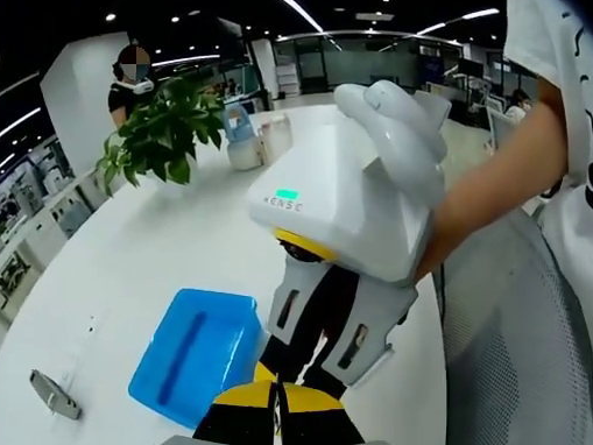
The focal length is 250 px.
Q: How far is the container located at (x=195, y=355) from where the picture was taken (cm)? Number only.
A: 27.0
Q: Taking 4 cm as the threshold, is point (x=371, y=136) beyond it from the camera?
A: yes
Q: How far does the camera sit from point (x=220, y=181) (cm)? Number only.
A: 70.4
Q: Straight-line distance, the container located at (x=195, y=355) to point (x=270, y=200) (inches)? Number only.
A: 11.3
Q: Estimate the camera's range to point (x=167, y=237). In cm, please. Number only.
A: 51.6
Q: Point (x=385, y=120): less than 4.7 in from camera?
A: yes
